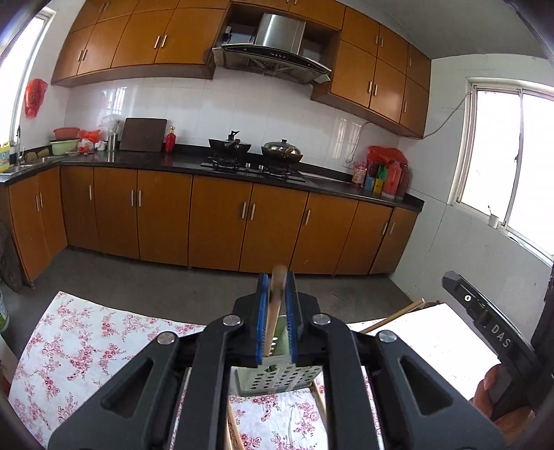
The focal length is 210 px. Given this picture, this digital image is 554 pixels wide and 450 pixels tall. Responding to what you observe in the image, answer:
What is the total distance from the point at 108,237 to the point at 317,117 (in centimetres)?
198.2

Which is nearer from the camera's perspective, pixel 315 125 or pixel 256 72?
pixel 256 72

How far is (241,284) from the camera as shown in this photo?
4.852ft

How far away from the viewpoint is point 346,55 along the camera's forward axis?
1204 millimetres

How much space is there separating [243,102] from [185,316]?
1640 millimetres

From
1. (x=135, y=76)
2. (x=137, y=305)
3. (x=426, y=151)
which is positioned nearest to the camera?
(x=137, y=305)

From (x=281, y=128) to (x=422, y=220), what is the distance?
59.94 inches

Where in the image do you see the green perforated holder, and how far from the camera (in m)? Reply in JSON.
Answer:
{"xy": [277, 378], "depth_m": 0.244}

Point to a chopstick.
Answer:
(275, 305)

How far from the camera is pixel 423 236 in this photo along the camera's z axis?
63.06 inches

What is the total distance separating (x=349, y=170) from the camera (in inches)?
78.49

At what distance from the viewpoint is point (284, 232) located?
1.468m

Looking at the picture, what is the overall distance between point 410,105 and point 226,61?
1633 millimetres

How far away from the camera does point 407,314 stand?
20.52 inches

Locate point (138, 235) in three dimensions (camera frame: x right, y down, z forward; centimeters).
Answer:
(-94.8, 7.0, 124.8)

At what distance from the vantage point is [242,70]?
1.438 metres

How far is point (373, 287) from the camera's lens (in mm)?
1765

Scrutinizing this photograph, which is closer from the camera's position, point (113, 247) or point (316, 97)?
point (113, 247)

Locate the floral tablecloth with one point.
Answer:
(80, 350)

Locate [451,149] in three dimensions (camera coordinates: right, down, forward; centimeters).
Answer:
(151.4, -65.7, 129.3)
